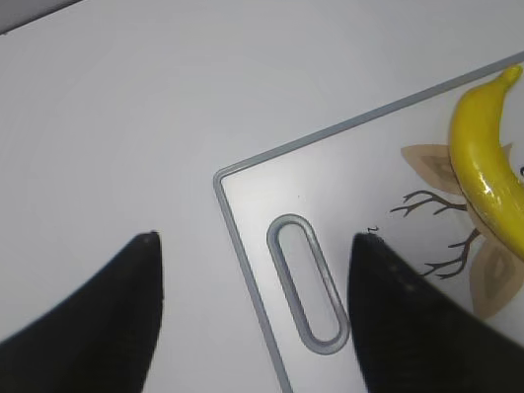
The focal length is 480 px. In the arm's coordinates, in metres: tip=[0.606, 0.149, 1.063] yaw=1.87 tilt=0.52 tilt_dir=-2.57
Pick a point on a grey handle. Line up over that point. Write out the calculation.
Grey handle: at (325, 348)
Where the gripper would land: (299, 228)
Error right in the image ≈ 0.019 m
Error up in the image ≈ -0.091 m
Image right, in the arm's axes = (cos(yaw), sin(yaw)) = (cos(1.87), sin(1.87)) = (-0.295, 0.956)
Image up, in the arm's axes = (-sin(yaw), cos(yaw)) = (-0.956, -0.295)
Move = error right × image right + error up × image up = 0.019 × (-0.295, 0.956) + (-0.091) × (-0.956, -0.295) = (0.081, 0.045) m
Target = tip + move = (0.606, 0.149) + (0.081, 0.045) = (0.687, 0.194) m
Distance to move = √(0.081² + 0.045²) = 0.093 m
Already lined up (within 0.02 m)? 0.093 ≥ 0.02, so no
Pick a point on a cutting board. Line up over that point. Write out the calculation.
Cutting board: at (373, 173)
Where the gripper would land: (299, 228)
Error right in the image ≈ 0.060 m
Error up in the image ≈ 0.044 m
Image right, in the arm's axes = (cos(yaw), sin(yaw)) = (cos(1.87), sin(1.87)) = (-0.295, 0.956)
Image up, in the arm's axes = (-sin(yaw), cos(yaw)) = (-0.956, -0.295)
Move = error right × image right + error up × image up = 0.060 × (-0.295, 0.956) + 0.044 × (-0.956, -0.295) = (-0.060, 0.044) m
Target = tip + move = (0.606, 0.149) + (-0.060, 0.044) = (0.546, 0.193) m
Distance to move = √((-0.060)² + 0.044²) = 0.074 m
Already lined up (within 0.02 m)? 0.074 ≥ 0.02, so no
